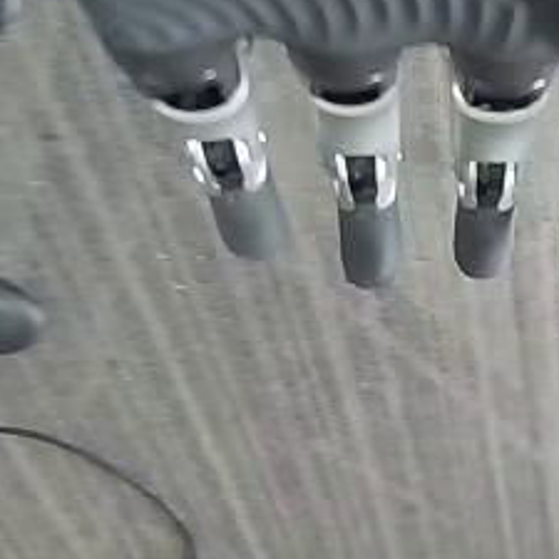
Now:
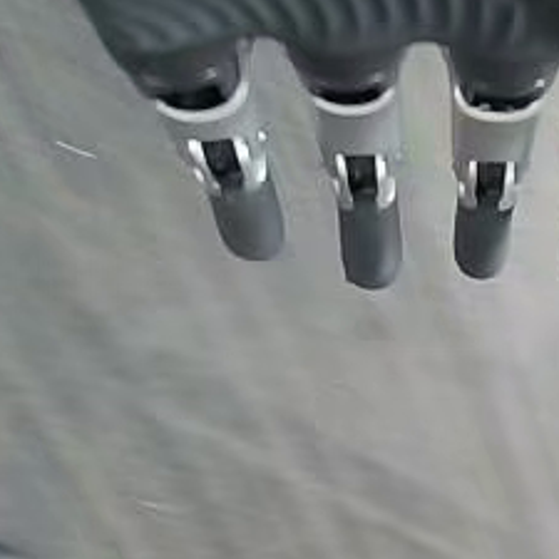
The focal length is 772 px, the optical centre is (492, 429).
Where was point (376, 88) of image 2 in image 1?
on the gripper
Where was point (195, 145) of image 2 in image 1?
on the gripper
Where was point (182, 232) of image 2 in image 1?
hidden
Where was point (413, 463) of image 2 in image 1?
[433, 298]
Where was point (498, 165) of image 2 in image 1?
on the gripper
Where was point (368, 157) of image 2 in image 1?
on the gripper
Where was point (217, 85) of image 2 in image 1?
on the gripper
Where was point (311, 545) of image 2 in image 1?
[320, 355]
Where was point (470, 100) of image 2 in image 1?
on the gripper
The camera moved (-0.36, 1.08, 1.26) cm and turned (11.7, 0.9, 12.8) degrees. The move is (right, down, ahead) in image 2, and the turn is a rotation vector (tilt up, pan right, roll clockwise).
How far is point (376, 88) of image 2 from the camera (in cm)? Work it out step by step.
In image 1: it moves with the camera, so can't triangulate
Estimated depth ≈ 13.6 cm
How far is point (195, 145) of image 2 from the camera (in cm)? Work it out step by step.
In image 1: it moves with the camera, so can't triangulate
Estimated depth ≈ 14.1 cm
